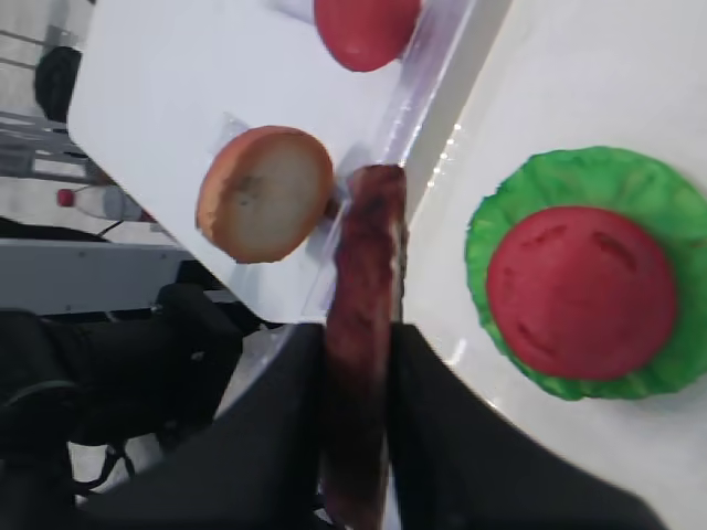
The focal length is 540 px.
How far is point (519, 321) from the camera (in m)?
0.263
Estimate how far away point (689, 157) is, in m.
0.250
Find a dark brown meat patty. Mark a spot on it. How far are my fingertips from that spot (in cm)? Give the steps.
Where the fingertips would meet: pixel (354, 358), depth ~ 12.2 cm
Dark brown meat patty: pixel (365, 276), depth ~ 10.7 cm
Forward = object depth - fingertip depth = 10.7 - 12.2 = -1.5 cm
Right of the fingertips ~ 0.2 cm
Down from the fingertips ~ -1.9 cm
Total distance = sqrt(forward**2 + right**2 + down**2) = sqrt((-1.5)**2 + 0.2**2 + (-1.9)**2) = 2.4 cm
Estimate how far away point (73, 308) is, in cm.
95.4
